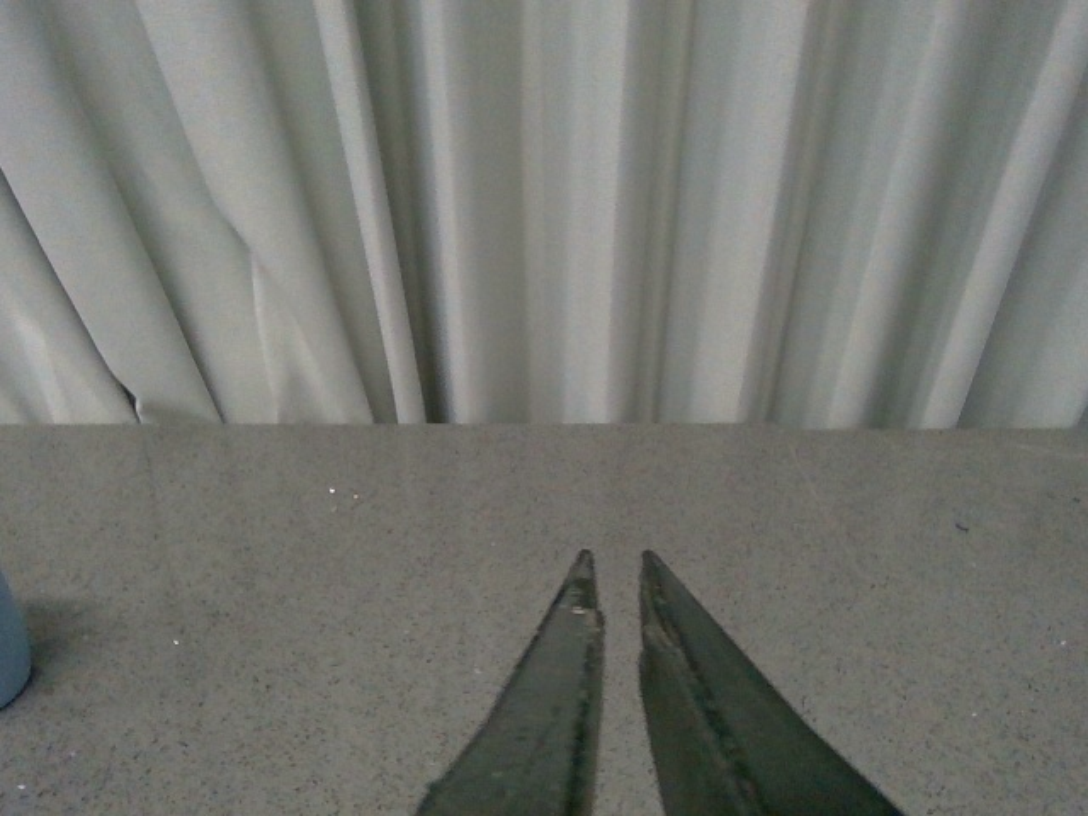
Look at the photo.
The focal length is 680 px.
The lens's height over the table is 0.357 m.
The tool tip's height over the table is 0.287 m.
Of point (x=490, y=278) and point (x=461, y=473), point (x=490, y=278) is higher.
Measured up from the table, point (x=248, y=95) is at 0.308 m.
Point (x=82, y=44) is 0.342 m above the table.
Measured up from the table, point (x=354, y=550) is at 0.000 m.
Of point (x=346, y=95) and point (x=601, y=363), point (x=346, y=95) is higher.
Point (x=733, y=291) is 0.137 m above the table.
